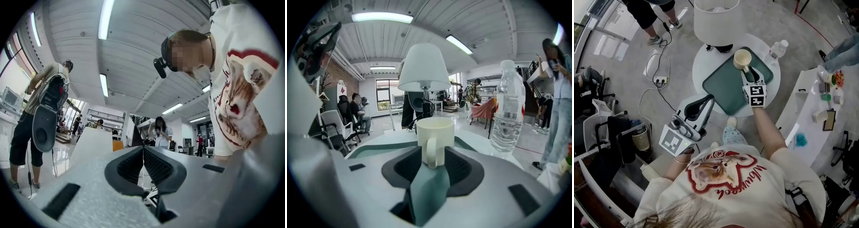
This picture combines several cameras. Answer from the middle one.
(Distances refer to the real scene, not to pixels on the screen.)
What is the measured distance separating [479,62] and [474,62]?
0.371 m

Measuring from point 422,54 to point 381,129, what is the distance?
2.740m

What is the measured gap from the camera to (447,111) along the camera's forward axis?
4.455 meters

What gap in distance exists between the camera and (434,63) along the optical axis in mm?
185

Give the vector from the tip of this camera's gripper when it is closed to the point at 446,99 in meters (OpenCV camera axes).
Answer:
(1.335, -1.283, 5.679)

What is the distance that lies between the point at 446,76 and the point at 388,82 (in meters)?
5.509

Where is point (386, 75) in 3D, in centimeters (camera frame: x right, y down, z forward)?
(-307.1, -264.6, 375.5)

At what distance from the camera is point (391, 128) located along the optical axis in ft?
7.435

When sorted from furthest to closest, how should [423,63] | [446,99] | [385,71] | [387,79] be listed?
1. [446,99]
2. [387,79]
3. [385,71]
4. [423,63]

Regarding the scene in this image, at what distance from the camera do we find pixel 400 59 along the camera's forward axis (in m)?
2.491

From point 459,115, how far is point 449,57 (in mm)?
2977

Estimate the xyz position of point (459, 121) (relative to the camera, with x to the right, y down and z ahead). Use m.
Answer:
(1.115, 0.316, 2.557)

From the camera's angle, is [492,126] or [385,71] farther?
[385,71]

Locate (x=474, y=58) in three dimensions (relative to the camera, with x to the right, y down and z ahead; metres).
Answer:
(2.086, -2.690, 2.406)

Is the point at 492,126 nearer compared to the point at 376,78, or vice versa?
the point at 492,126

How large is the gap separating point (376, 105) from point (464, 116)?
218.43 inches

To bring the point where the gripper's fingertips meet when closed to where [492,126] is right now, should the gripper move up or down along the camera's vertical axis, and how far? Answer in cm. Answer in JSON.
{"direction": "down", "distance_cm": 38.3}

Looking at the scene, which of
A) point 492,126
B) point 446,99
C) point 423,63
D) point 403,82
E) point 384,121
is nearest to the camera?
point 423,63

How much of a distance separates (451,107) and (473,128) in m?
3.370

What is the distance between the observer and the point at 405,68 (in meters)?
0.209

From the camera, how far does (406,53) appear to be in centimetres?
217.8

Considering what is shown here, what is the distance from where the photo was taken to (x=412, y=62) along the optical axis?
0.192 meters

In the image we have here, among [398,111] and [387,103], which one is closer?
[398,111]

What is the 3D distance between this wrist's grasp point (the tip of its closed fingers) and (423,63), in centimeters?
22.2

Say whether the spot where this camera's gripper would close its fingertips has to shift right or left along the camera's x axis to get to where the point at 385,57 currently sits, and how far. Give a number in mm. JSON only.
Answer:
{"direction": "left", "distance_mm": 2035}

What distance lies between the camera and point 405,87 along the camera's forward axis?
0.286 metres

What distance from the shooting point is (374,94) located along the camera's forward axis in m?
3.681
